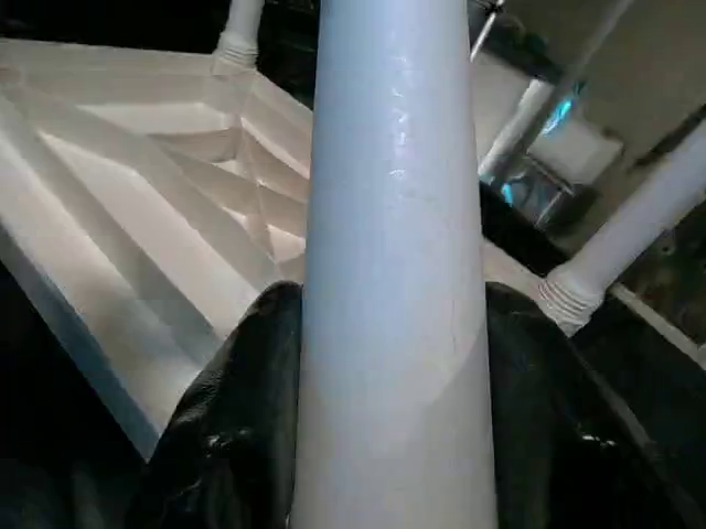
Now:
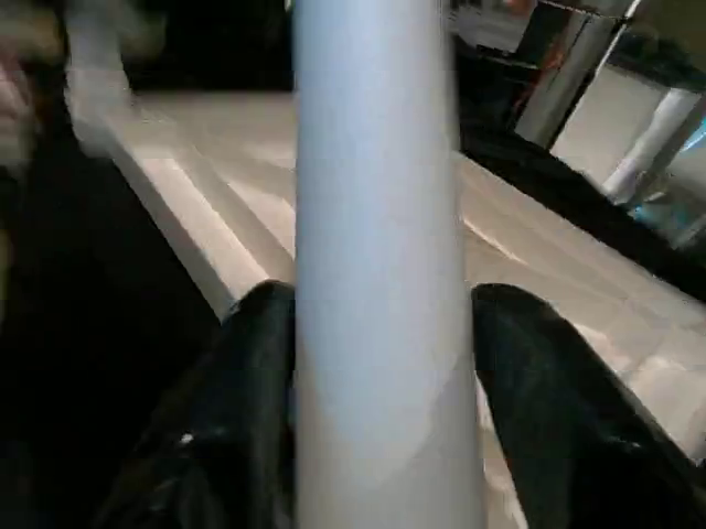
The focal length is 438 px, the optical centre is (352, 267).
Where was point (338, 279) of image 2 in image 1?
moved
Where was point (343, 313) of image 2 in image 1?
moved
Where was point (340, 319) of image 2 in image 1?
moved
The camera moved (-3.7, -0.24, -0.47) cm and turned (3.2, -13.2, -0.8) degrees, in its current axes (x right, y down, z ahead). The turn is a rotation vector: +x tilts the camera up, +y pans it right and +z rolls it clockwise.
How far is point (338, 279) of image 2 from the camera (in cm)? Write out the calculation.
Match in image 1: it moved, so can't triangulate
Estimated depth ~ 8.2 cm
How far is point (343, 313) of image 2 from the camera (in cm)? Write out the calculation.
Match in image 1: it moved, so can't triangulate
Estimated depth ~ 8.0 cm
